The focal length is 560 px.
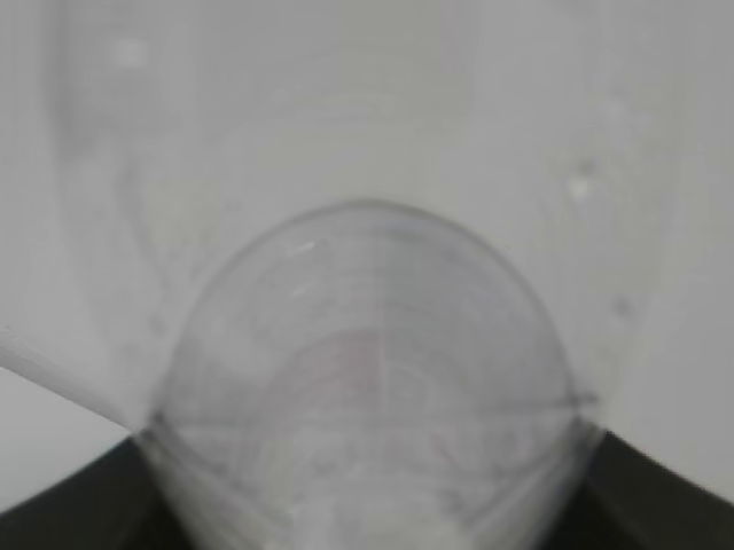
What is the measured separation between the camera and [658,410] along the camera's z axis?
343 millimetres

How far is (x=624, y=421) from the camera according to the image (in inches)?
13.41

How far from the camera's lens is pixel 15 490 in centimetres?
39.6

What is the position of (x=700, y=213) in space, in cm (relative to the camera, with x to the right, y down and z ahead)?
(18.0, -2.2, 31.0)

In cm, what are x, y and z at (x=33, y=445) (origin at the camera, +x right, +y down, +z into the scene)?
(-26.0, 14.8, 43.9)

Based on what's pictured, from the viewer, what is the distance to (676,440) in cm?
34.4

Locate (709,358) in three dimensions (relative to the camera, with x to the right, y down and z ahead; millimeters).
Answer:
(195, 60, 325)

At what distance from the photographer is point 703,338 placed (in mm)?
323

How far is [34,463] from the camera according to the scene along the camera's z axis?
422 mm

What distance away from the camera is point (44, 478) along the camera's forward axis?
1.347 ft

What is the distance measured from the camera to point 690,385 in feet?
1.093

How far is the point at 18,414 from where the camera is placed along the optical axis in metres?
0.466
